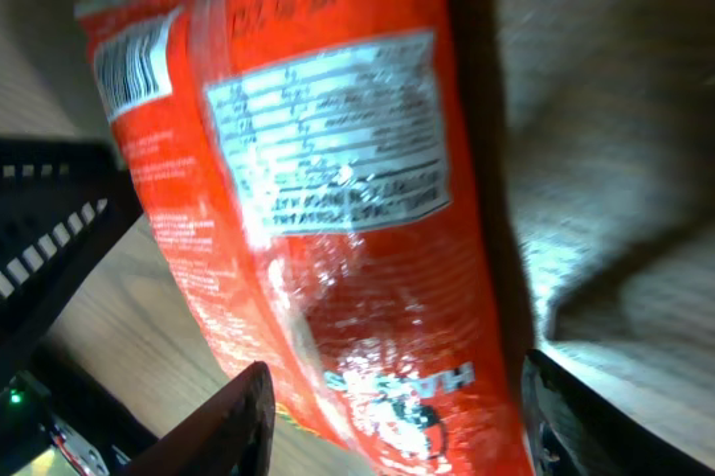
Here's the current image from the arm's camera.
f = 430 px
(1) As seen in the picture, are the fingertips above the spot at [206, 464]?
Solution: yep
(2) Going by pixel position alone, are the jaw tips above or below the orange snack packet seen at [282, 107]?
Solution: below
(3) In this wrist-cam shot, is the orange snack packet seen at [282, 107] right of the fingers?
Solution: nope
